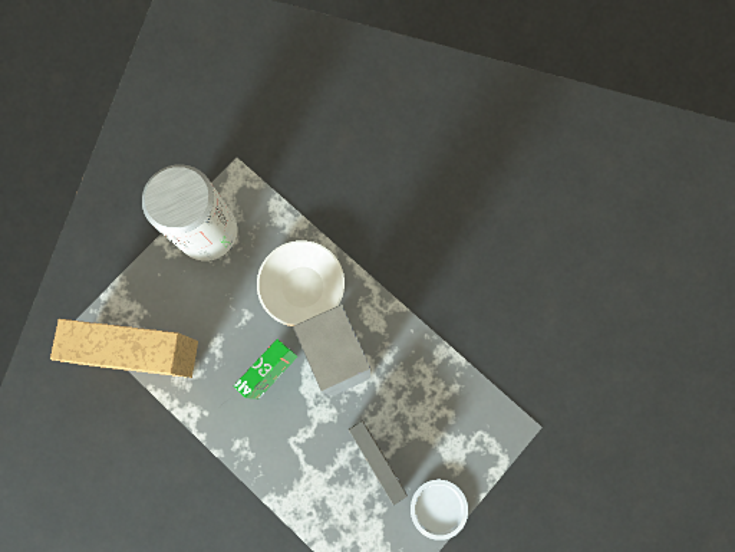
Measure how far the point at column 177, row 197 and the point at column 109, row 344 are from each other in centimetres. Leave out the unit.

15.3

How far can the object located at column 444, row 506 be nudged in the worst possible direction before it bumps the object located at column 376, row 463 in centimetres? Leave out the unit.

0.9

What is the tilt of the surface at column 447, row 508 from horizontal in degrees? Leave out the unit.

0

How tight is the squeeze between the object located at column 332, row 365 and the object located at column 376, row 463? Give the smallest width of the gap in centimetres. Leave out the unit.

3.5

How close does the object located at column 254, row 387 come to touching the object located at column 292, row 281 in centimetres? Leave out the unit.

1.9

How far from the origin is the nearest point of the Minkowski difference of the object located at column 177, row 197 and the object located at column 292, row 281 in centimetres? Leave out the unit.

4.2

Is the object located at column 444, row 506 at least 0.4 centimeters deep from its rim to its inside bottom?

Yes.

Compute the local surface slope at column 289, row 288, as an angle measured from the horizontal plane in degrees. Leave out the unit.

2

